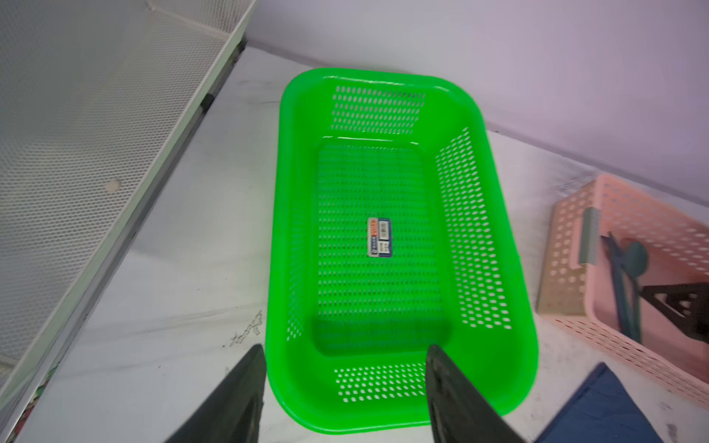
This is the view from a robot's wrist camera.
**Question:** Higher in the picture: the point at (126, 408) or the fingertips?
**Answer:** the fingertips

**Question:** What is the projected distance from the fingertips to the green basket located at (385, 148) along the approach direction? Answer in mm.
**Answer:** approximately 352 mm

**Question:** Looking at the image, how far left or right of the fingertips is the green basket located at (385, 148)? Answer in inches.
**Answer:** 2.6 in to the right

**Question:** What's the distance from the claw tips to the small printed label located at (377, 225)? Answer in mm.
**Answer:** approximately 276 mm

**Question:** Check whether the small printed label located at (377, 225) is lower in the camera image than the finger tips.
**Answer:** no

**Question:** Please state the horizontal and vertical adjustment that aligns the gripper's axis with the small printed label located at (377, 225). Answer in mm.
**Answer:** 47 mm to the right; 84 mm down

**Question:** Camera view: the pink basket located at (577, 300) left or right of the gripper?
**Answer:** right

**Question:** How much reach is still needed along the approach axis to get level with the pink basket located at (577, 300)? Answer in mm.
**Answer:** approximately 163 mm

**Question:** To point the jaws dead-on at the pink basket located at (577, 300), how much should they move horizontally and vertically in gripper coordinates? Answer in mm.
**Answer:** 281 mm to the right; 132 mm down

